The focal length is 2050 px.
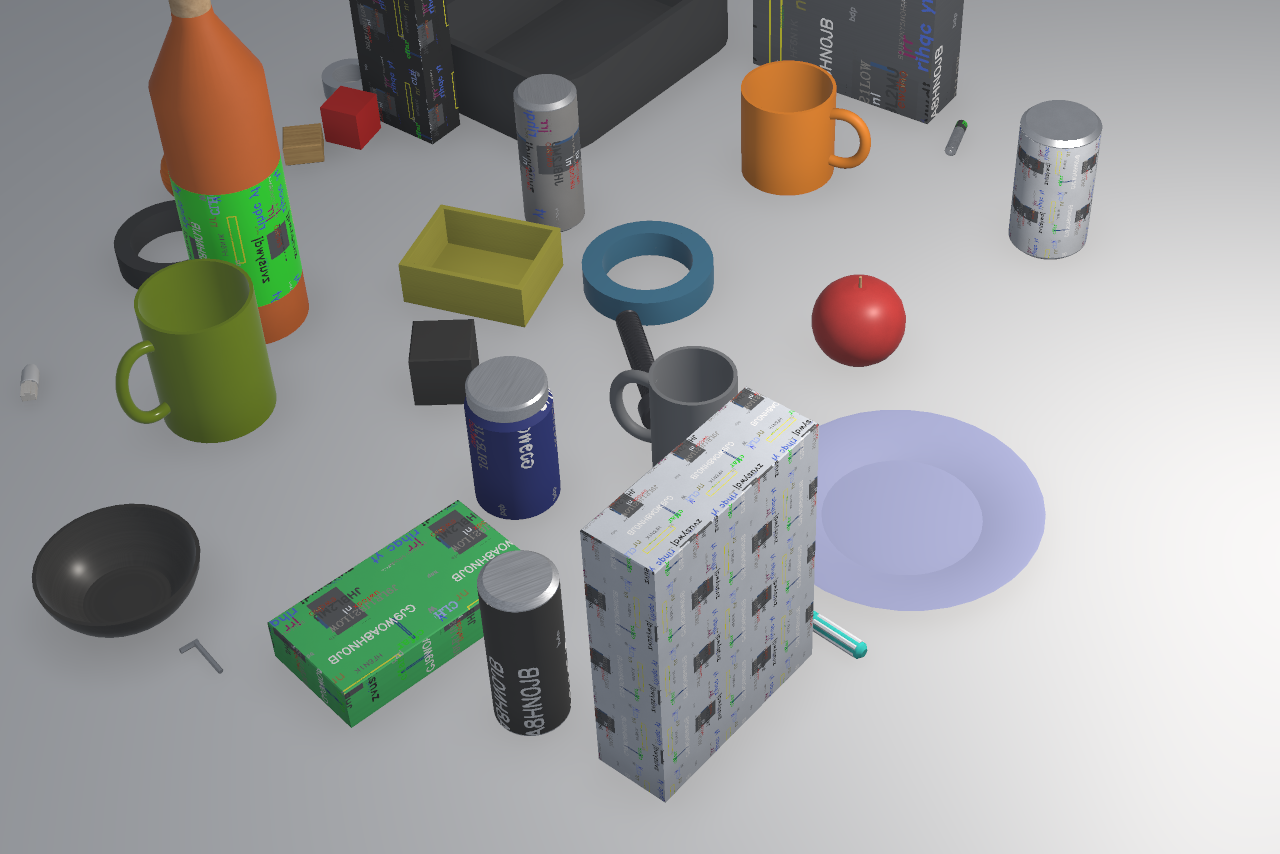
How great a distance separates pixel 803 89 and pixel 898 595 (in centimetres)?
56.7

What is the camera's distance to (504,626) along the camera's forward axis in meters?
1.307

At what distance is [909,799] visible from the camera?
4.385 feet

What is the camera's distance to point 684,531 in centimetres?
121.4

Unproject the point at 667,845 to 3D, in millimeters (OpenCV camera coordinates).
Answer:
(18, 269, 1317)

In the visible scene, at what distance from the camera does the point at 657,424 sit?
1.507 metres

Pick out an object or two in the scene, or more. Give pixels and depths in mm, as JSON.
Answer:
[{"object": "can", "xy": [1054, 179], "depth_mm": 1674}, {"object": "bowl", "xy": [117, 570], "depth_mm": 1506}]

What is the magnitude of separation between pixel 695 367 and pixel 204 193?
40.5 centimetres

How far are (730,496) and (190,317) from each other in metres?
0.585

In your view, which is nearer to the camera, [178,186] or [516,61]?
[178,186]

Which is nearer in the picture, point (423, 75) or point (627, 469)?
point (627, 469)

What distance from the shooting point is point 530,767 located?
1367 millimetres

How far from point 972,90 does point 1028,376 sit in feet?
1.317

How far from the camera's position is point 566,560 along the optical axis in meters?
1.503

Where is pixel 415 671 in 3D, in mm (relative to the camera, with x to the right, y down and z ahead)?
(-155, 169, 1415)

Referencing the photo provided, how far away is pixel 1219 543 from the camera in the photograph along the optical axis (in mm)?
1491

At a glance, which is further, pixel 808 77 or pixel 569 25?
pixel 569 25

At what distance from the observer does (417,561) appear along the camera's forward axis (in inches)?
57.35
